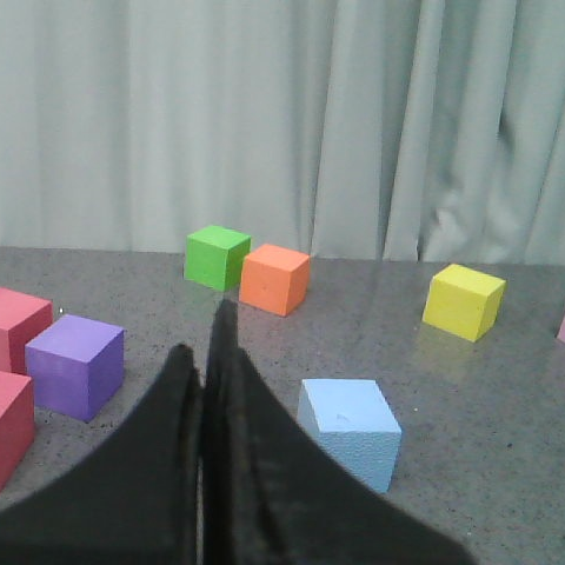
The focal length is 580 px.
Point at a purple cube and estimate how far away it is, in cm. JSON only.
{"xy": [75, 359], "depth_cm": 46.5}
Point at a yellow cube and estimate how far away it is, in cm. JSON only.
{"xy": [465, 294], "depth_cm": 64.2}
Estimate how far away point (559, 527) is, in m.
0.417
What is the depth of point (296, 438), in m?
0.084
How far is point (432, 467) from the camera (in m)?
0.466
